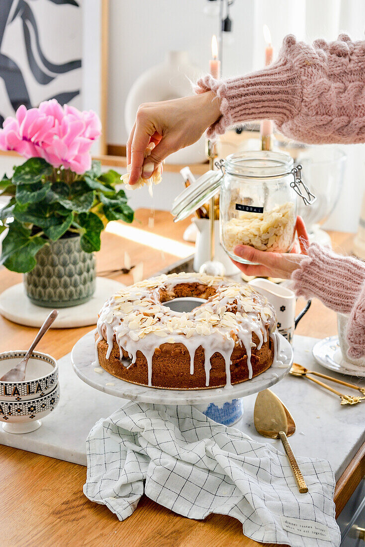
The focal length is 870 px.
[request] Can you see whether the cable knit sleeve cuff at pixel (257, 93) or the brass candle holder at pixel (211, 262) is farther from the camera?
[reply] The brass candle holder sits farther back.
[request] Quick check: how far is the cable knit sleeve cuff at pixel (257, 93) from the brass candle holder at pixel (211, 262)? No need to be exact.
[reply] My estimate is 0.4m.
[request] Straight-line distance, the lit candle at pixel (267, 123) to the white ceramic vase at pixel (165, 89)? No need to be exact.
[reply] Looks like 0.7m.
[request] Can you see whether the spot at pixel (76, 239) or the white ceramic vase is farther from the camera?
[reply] The more distant is the white ceramic vase.
